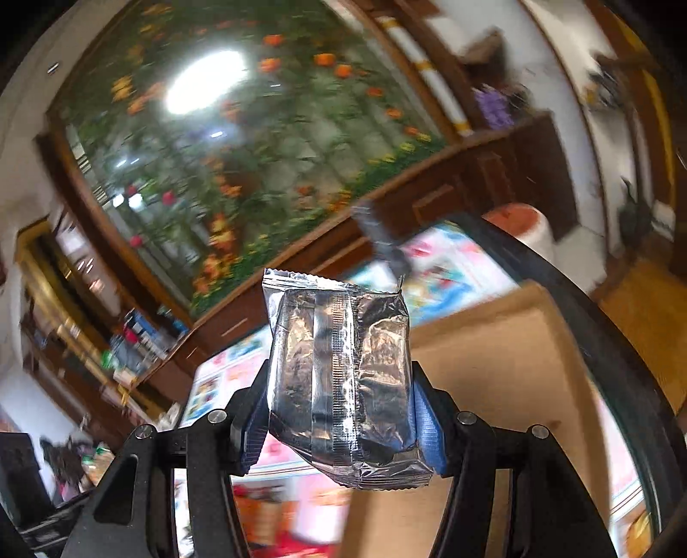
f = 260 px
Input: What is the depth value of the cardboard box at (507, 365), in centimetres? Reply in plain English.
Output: Somewhere near 22.7 centimeters.
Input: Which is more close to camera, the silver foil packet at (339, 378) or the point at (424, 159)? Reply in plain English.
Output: The silver foil packet at (339, 378) is closer.
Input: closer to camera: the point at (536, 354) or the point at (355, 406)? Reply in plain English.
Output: Closer: the point at (355, 406)
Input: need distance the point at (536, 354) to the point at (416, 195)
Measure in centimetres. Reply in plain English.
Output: They're about 111.6 centimeters apart.
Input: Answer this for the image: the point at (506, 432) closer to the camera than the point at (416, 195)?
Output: Yes
